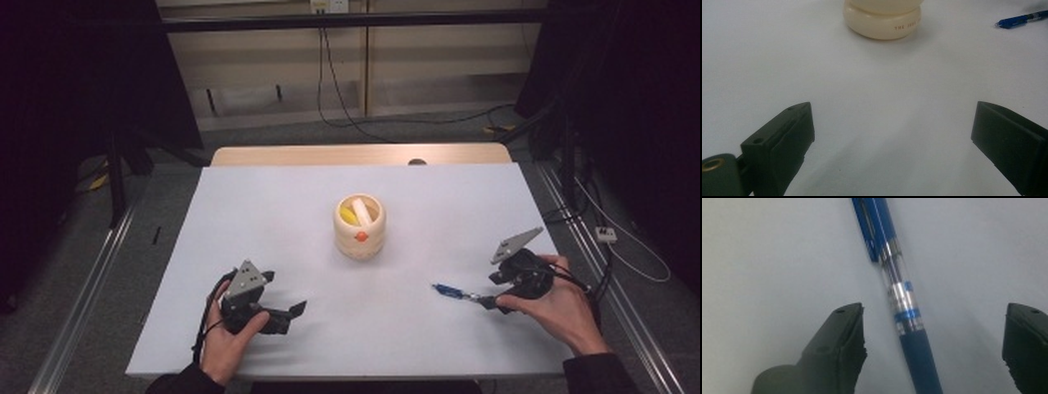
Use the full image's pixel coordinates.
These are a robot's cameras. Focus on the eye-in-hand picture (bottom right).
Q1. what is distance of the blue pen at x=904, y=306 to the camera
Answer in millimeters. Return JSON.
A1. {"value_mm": 126}

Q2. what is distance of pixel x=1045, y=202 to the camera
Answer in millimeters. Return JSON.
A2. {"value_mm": 128}

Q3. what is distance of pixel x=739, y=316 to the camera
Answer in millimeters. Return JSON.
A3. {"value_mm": 143}

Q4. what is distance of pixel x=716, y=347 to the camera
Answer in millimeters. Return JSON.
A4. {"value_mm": 142}

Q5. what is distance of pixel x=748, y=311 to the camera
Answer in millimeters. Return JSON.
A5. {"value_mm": 142}

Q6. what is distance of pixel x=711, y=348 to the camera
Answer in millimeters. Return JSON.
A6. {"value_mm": 142}

